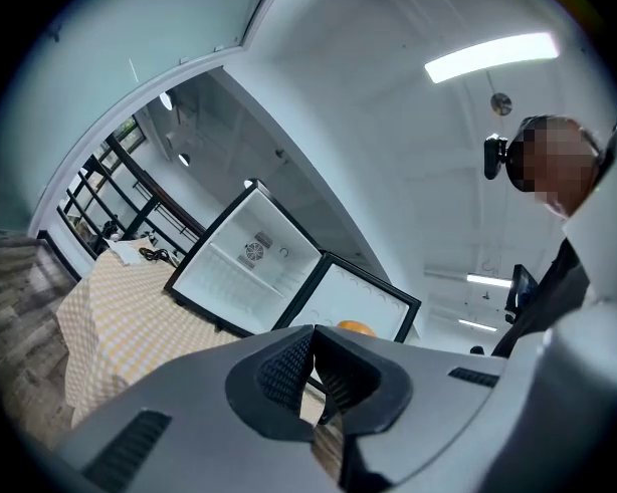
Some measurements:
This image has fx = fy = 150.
> If I'm looking through this camera, how far away is the spot at pixel (x=339, y=190)? I need it in cm.
About 175 cm from the camera.
> Quick one: the spot at pixel (x=434, y=141) nearer the lens than the spot at pixel (x=426, y=230)? (Y/N)
Y.
> How far back is the spot at pixel (x=191, y=182) relative to the spot at pixel (x=280, y=215), as seen by the camera? I need it in cm.
Approximately 331 cm.
> Please identify which of the spot at pixel (x=348, y=302) and the spot at pixel (x=430, y=331) is nearest the camera.
That's the spot at pixel (x=348, y=302).
